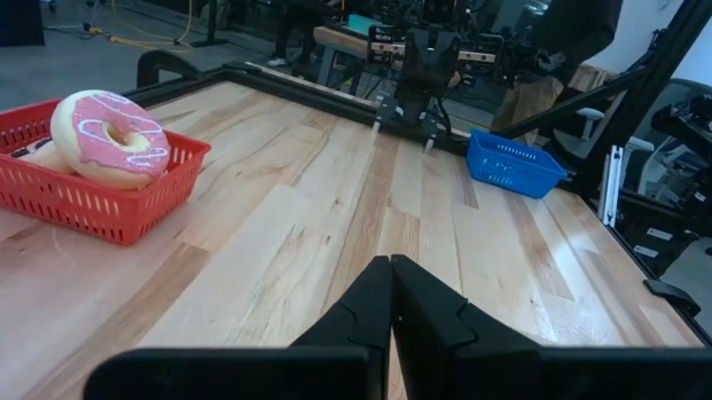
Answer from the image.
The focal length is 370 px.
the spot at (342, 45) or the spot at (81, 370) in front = spot at (81, 370)
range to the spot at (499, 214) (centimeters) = 53.5
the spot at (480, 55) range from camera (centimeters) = 51.4
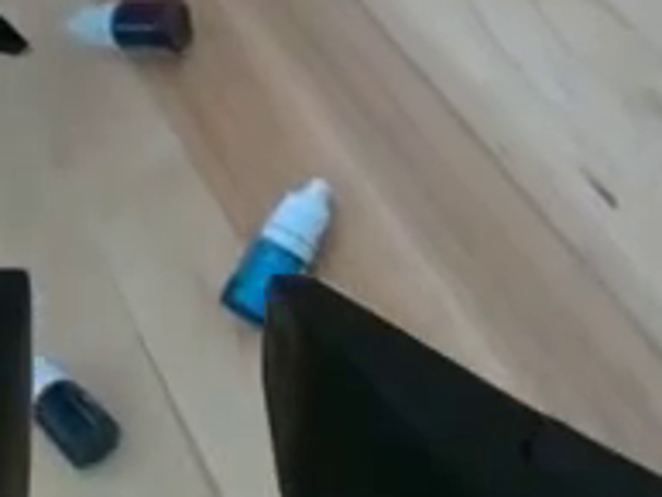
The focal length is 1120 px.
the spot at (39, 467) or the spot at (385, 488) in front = spot at (385, 488)
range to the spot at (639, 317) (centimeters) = 32.2
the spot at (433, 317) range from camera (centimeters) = 33.9
